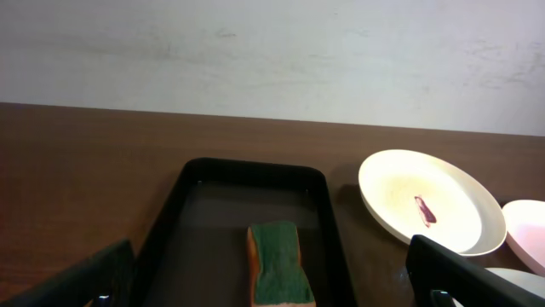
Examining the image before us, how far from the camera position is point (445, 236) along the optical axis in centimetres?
34.1

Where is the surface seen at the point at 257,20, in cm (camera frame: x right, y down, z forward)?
(-3.1, -25.8, 53.3)

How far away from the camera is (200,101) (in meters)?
0.60

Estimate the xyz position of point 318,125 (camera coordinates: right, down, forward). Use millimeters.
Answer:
(100, -64, 625)

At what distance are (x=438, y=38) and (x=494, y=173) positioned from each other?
29.2cm

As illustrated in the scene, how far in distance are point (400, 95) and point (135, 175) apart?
56.6 cm

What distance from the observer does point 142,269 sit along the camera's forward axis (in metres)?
0.25

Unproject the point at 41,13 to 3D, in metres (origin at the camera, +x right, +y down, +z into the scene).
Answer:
(-0.427, -0.259, 0.504)

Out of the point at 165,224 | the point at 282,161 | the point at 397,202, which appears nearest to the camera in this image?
the point at 165,224

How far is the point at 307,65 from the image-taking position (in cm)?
58.1

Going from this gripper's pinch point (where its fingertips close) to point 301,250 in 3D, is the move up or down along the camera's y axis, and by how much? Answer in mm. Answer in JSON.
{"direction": "down", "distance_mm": 73}

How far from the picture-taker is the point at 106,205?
0.34 metres

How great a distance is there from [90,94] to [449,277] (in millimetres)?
686

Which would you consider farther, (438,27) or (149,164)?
(438,27)

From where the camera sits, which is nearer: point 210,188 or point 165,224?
point 165,224

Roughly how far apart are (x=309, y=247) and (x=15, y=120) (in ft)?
1.91

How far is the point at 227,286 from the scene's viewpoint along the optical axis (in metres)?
0.26

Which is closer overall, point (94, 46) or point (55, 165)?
point (55, 165)

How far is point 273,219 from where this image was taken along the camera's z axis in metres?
0.34

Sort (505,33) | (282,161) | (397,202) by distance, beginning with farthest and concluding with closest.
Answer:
(505,33)
(282,161)
(397,202)

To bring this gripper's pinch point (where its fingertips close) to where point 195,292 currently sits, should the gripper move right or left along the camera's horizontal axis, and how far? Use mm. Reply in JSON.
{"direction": "left", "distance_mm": 71}

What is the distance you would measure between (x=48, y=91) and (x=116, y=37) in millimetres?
194

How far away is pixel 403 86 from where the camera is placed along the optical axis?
61.9 cm

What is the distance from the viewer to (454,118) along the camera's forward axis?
2.192ft

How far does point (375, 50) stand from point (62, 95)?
2.176ft

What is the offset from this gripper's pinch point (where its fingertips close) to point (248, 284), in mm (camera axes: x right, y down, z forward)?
(-23, 92, 171)

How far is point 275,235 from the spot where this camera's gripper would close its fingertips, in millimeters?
196
